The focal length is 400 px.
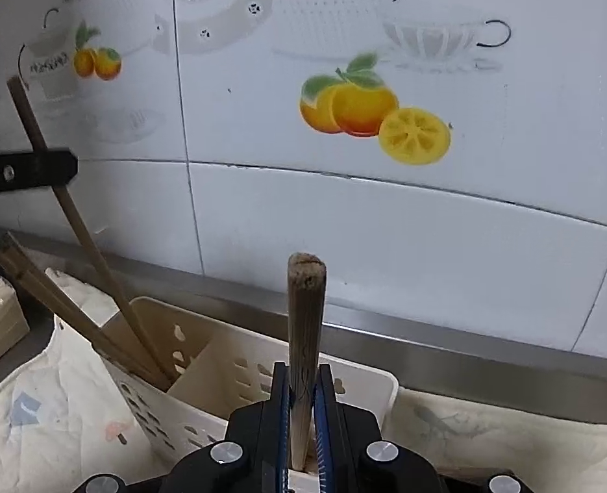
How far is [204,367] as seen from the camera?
26.9 centimetres

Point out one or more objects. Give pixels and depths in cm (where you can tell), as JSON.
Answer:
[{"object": "caddy", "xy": [194, 419], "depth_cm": 21.2}, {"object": "thicker wooden stick", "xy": [306, 315]}, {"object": "quilted cream cloth", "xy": [557, 458], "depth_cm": 25.5}]

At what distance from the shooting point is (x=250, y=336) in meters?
0.256

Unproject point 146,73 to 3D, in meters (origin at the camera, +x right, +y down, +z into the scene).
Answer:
(-0.127, -0.143, 0.288)

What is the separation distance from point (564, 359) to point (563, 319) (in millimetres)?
33

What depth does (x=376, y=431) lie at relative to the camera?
0.292 ft

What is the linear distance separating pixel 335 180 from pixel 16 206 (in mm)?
453

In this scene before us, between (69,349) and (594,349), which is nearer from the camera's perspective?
(594,349)

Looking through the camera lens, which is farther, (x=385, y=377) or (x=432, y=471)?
(x=385, y=377)

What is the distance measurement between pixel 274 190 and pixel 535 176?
186 mm

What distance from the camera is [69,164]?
0.166 meters

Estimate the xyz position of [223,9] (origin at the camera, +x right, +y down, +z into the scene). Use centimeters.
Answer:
(-5.5, -16.8, 24.2)

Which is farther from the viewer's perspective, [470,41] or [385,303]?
[385,303]

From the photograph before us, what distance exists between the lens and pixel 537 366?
255mm

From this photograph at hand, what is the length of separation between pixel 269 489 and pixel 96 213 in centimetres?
39.5

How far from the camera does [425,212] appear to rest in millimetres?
263

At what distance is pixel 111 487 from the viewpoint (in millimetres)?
61

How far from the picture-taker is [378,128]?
9.80 inches
